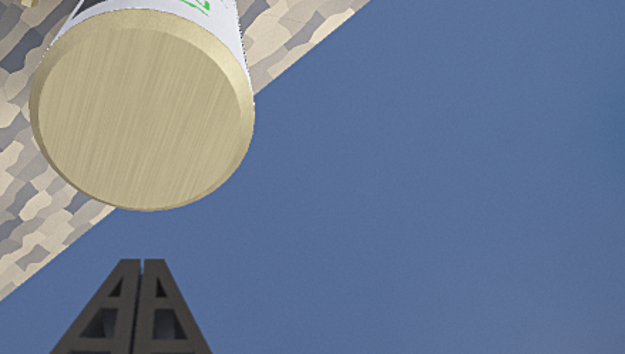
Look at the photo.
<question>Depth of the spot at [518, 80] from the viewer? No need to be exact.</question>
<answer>I'd say 1223 mm.</answer>
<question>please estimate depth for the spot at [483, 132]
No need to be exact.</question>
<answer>The camera is 1283 mm from the spot at [483, 132].</answer>
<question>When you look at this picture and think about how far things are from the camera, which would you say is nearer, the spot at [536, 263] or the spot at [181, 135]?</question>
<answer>The spot at [181, 135] is closest.</answer>
